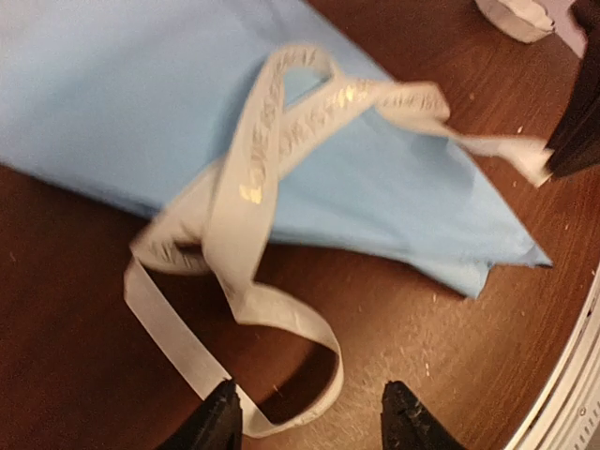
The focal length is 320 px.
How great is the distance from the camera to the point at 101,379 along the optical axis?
17.6 cm

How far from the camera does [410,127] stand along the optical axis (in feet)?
0.687

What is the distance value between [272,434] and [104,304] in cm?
14.8

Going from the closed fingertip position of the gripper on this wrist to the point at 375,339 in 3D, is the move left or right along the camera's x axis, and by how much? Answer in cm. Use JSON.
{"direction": "right", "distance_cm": 4.6}

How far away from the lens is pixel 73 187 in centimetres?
20.5

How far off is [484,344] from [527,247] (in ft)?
0.283

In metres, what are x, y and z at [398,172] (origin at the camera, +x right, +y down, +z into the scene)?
(0.057, -0.038, 0.188)

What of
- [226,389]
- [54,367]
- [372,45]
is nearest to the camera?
[226,389]

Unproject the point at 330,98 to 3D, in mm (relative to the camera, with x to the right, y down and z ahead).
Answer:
(13, -77, 167)

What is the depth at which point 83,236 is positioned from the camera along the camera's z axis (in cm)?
19.8

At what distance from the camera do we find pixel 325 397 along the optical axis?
191 mm

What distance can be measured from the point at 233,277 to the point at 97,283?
5.35 inches

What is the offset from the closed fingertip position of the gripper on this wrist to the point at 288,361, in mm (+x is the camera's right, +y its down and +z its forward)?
(-14, 31, 105)

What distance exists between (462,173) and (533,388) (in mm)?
207

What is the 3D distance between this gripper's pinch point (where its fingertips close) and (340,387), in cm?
11.6

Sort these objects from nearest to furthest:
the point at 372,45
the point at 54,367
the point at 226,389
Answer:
the point at 226,389, the point at 54,367, the point at 372,45

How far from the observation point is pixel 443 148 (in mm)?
214

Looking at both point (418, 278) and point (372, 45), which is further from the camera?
point (372, 45)

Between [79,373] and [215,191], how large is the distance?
0.183m

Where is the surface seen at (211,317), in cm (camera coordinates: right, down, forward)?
(-6.4, 5.5, 19.9)

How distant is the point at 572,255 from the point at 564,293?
46mm

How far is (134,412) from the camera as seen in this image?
0.173 meters

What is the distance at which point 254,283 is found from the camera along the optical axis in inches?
8.13

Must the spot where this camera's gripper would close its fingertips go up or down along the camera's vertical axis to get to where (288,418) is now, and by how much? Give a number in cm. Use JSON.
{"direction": "down", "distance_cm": 7.1}

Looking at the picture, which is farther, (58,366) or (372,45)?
(372,45)

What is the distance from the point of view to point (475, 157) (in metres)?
0.260

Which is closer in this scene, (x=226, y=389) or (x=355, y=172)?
(x=226, y=389)
